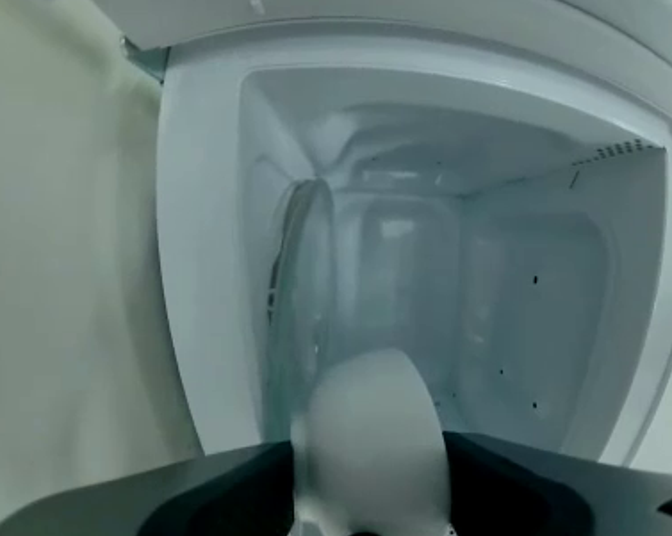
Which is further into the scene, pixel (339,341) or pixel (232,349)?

Pixel (339,341)

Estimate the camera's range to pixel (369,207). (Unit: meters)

Approximately 0.332 m

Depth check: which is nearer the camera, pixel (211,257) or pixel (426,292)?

Pixel (211,257)

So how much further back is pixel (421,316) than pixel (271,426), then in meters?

Approximately 0.247 m

